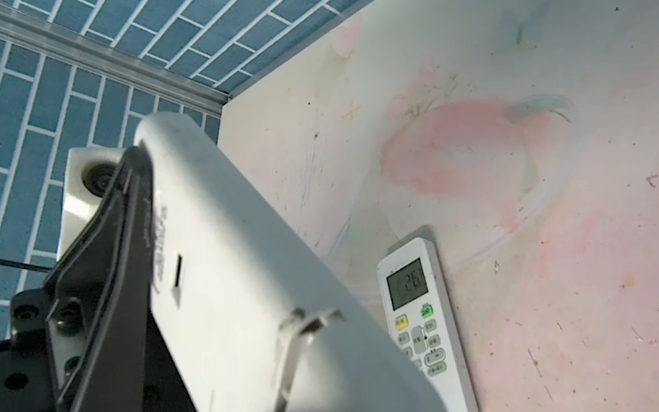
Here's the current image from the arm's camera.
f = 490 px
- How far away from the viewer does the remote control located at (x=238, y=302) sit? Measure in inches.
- around 4.1 inches
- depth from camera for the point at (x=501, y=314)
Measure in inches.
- around 13.0 inches
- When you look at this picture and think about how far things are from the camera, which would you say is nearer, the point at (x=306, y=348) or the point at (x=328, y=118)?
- the point at (x=306, y=348)
